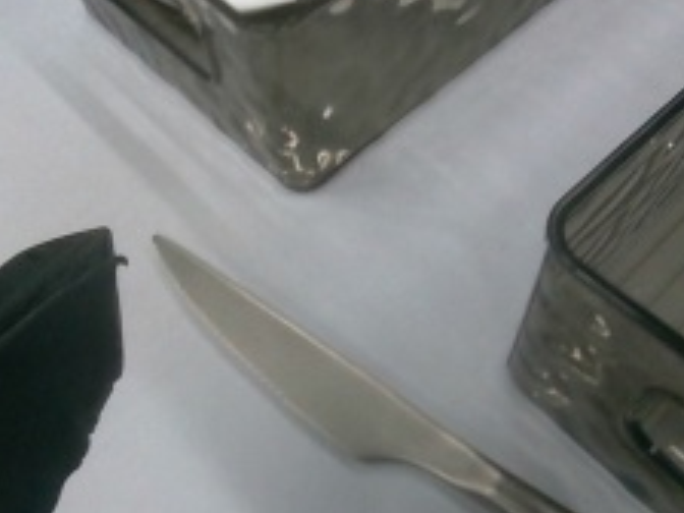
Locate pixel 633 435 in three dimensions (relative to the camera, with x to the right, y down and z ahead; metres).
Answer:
(0.066, 0.040, 0.150)

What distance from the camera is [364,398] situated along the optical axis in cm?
19.3

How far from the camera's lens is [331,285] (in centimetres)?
21.3

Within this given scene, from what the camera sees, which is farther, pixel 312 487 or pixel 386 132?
pixel 386 132

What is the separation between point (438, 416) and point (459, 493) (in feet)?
0.069

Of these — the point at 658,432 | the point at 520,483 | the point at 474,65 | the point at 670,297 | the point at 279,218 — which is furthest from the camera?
the point at 474,65

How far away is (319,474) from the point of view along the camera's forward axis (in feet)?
0.606

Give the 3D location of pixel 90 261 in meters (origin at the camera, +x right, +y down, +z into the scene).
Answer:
(-0.030, 0.000, 0.080)

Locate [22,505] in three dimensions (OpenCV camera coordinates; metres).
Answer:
(-0.032, 0.025, 0.067)

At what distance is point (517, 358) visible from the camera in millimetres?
176

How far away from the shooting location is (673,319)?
197 millimetres

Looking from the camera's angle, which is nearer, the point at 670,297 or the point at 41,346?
the point at 41,346

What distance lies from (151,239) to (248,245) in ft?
0.113

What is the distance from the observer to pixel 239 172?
0.779ft

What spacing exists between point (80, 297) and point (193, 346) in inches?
5.17

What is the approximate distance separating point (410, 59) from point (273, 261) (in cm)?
8.1

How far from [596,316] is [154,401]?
0.130 m

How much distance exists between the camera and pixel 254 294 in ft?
0.700

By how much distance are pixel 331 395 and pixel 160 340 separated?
2.24 inches

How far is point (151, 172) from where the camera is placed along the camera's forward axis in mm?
241

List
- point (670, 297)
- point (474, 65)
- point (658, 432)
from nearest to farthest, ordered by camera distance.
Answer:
1. point (658, 432)
2. point (670, 297)
3. point (474, 65)

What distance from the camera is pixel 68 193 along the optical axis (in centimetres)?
23.8

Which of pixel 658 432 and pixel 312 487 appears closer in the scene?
pixel 658 432
